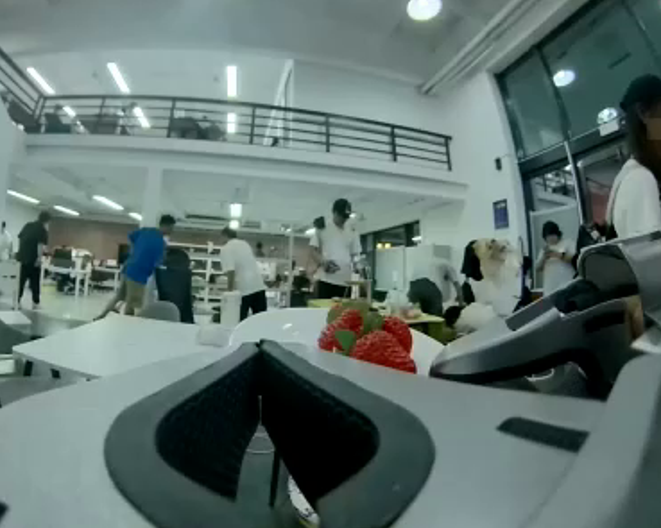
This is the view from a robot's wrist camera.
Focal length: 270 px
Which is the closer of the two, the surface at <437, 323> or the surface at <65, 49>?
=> I'd say the surface at <437, 323>.
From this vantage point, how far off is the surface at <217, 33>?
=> Looks like 344 cm.
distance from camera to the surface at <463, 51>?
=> Roughly 385 cm from the viewpoint.
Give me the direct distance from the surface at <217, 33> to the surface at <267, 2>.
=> About 119 cm apart.
